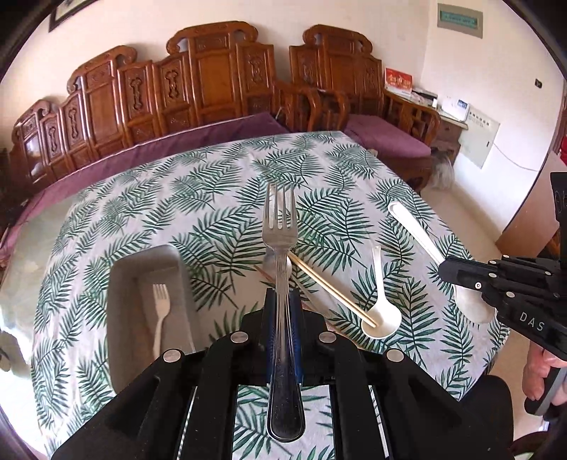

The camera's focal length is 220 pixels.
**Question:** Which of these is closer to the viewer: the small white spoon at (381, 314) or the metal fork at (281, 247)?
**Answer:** The metal fork

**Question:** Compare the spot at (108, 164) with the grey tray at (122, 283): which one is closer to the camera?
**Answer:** The grey tray at (122, 283)

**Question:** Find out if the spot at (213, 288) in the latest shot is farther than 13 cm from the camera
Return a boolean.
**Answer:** True

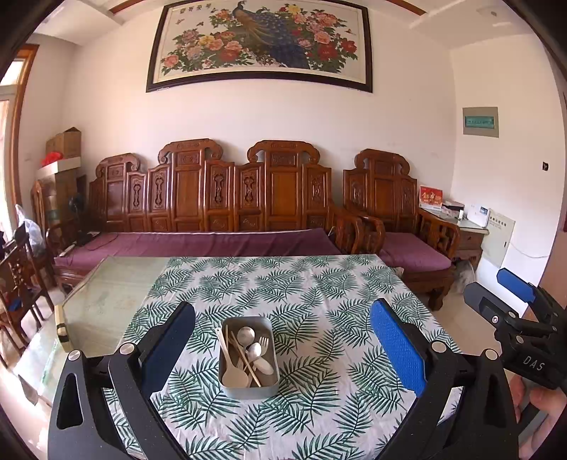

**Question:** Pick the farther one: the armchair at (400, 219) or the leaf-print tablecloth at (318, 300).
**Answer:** The armchair

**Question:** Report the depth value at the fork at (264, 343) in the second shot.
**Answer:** 49.0 cm

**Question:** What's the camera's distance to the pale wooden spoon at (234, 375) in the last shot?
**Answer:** 38.9 cm

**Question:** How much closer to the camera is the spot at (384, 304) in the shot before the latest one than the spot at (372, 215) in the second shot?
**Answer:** 133.2 cm

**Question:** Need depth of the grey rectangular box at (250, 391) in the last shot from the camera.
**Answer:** 34.3 cm

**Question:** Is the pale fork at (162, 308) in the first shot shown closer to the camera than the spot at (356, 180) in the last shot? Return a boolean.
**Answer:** True

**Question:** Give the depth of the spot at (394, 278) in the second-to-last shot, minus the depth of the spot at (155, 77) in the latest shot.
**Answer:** -82.8 cm

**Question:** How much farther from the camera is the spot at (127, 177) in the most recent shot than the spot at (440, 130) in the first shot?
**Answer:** 35.9 cm

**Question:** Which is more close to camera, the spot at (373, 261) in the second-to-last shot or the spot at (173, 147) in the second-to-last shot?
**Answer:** The spot at (373, 261) in the second-to-last shot

